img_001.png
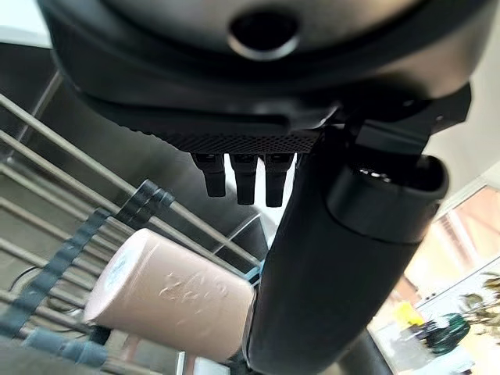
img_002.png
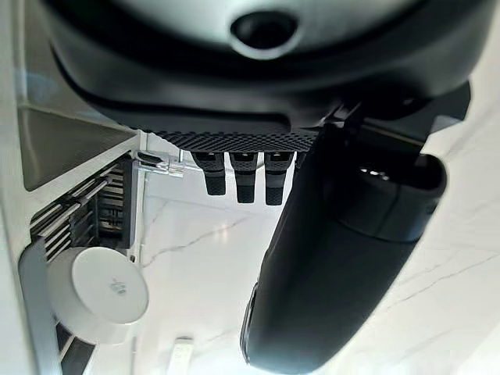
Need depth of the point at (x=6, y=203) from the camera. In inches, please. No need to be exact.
approximately 6 inches
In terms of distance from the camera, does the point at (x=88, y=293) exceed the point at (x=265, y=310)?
yes
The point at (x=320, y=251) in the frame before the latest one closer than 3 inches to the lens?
yes
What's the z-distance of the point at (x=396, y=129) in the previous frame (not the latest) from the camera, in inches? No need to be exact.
approximately 2 inches
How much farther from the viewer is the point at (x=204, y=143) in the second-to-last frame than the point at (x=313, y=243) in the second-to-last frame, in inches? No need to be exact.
approximately 1 inch
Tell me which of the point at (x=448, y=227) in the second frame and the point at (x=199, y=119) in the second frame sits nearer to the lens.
the point at (x=199, y=119) in the second frame
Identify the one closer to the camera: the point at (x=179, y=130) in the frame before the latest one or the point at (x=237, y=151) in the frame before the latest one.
the point at (x=179, y=130) in the frame before the latest one
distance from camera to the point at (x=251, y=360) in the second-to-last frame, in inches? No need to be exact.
approximately 4 inches
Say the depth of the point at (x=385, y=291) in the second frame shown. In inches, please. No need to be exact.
approximately 3 inches
